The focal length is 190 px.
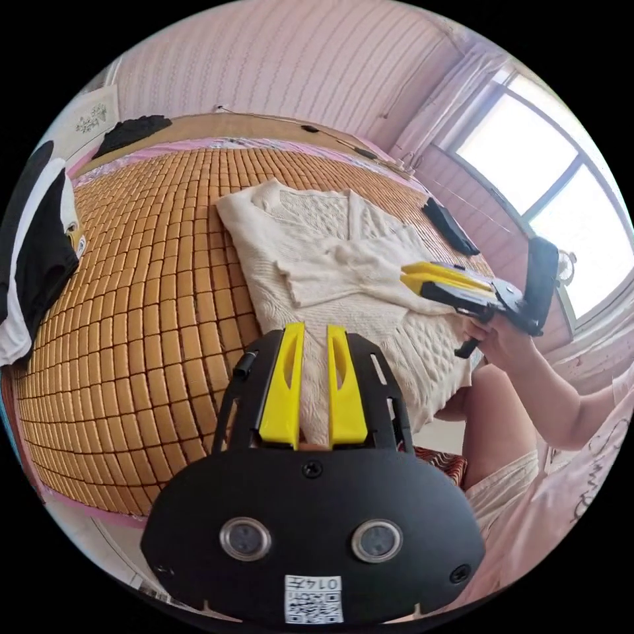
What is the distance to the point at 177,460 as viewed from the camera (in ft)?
0.465

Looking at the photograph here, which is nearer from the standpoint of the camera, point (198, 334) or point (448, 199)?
point (198, 334)

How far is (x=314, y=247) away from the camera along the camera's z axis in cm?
33.4

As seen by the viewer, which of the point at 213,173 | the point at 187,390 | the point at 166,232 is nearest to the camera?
the point at 187,390

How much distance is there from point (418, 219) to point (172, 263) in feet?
2.909

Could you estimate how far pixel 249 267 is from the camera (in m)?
0.264

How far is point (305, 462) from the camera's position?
0.048m

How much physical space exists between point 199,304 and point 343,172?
76.7 centimetres

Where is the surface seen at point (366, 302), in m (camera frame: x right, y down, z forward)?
(0.082, -0.039, 0.323)

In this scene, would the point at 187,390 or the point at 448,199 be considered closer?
the point at 187,390

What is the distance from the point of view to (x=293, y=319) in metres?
0.258

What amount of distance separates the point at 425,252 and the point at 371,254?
258 millimetres

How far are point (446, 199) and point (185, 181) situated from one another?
2.159m

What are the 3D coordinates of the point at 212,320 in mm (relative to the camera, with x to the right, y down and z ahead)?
(-146, -5, 229)

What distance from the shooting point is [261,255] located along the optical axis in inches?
10.86

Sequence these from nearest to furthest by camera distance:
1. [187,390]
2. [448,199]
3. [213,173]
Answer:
[187,390] < [213,173] < [448,199]

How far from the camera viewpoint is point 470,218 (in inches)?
49.52

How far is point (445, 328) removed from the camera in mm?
391

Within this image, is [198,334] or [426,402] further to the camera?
[426,402]

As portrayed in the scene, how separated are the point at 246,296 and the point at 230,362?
0.098m

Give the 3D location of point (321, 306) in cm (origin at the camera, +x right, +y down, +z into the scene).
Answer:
(0.1, -2.8, 28.5)

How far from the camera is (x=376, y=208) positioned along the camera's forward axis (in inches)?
20.59

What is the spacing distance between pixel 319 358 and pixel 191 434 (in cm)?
19.1
